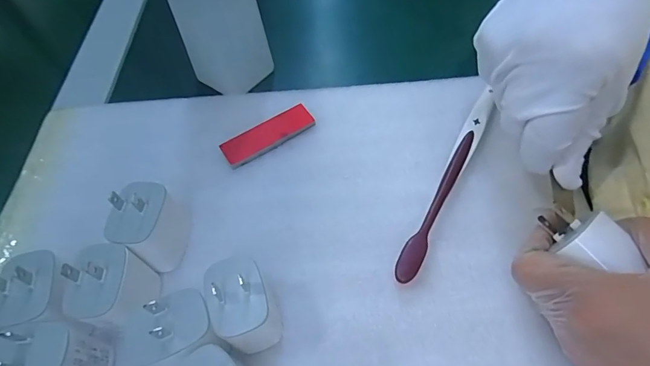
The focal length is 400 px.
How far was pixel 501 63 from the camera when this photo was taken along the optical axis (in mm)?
221

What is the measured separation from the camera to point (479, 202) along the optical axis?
0.277 metres

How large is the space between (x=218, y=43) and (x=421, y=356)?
27.6 cm

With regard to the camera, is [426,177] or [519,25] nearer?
[519,25]

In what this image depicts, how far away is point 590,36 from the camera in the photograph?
0.624 feet

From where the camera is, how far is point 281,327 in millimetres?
240

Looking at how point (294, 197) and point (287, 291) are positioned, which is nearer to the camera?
point (287, 291)

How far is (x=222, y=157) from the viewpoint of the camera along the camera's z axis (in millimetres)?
307

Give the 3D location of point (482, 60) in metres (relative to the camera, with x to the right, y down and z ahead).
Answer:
(0.095, -0.074, 0.243)

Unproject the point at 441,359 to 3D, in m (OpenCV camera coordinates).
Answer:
(0.065, 0.098, 0.224)

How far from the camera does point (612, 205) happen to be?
0.816ft

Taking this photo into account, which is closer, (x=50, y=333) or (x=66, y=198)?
(x=50, y=333)

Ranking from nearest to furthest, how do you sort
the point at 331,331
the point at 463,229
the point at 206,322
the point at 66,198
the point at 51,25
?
1. the point at 206,322
2. the point at 331,331
3. the point at 463,229
4. the point at 66,198
5. the point at 51,25

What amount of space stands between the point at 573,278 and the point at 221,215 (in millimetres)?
212

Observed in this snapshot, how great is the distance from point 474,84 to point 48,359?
33.3 centimetres

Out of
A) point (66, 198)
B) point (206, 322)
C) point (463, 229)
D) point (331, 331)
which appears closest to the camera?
point (206, 322)

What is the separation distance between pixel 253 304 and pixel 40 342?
0.106 meters

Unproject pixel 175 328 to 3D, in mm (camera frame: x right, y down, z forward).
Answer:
(-73, 72, 198)

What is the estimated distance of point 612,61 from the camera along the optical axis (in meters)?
0.190

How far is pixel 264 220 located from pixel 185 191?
0.064m

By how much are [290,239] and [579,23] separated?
0.199 metres

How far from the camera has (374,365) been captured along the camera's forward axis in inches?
8.93

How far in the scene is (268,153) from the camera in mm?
308
